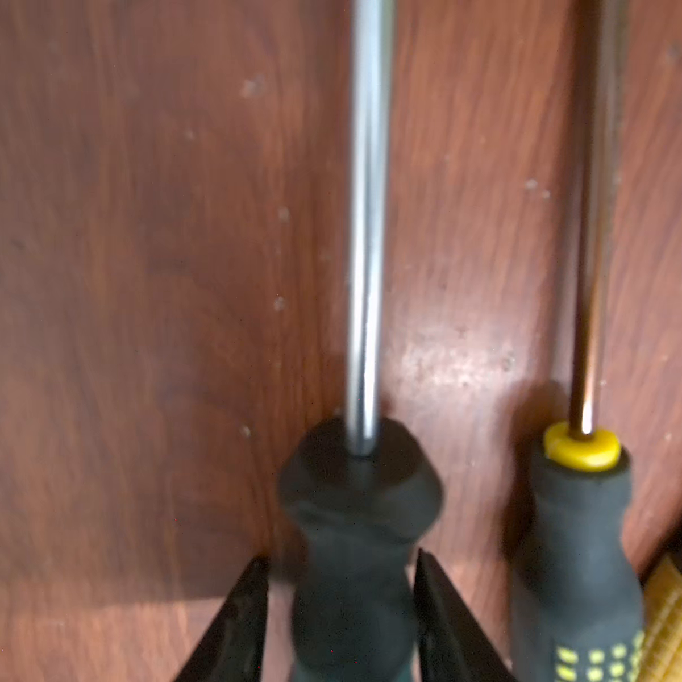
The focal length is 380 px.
1. Find: distance between gripper tips and the screwdriver at (575, 600). Tell me briefly.
5.1 cm.
